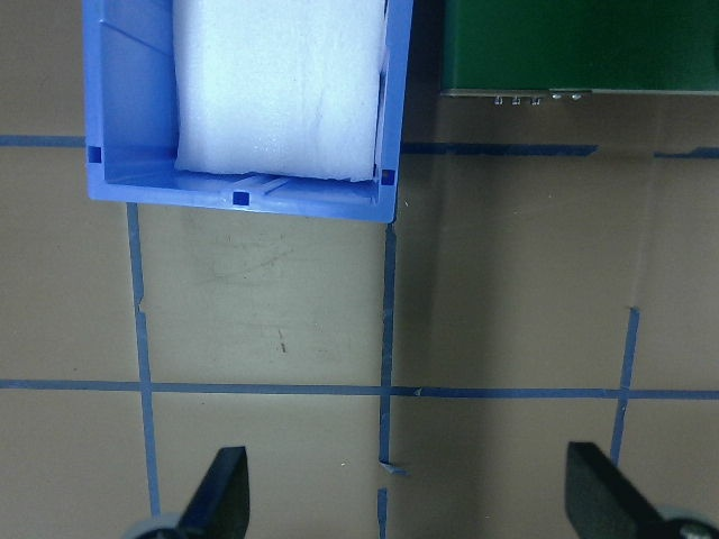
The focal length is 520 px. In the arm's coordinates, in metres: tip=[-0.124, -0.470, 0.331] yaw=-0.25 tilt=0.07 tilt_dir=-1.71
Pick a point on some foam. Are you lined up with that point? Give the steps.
Foam: at (278, 75)
Where the gripper would land: (375, 266)
Offset right in the picture ~ -0.077 m
Offset up in the picture ~ 0.167 m
Picture right, in the arm's axes = (cos(yaw), sin(yaw)) = (cos(-0.25), sin(-0.25)) = (0.969, -0.247)
Picture up, in the arm's axes = (-sin(yaw), cos(yaw)) = (0.247, 0.969)
Move = offset right * picture right + offset up * picture up = -0.077 * (0.969, -0.247) + 0.167 * (0.247, 0.969) = (-0.033, 0.181) m
Target = tip + move = (-0.124, -0.470) + (-0.033, 0.181) = (-0.157, -0.289) m
Length of the move = sqrt((-0.033)**2 + 0.181**2) = 0.184 m
Lined up (within 0.02 m)? 0.184 >= 0.02, so no
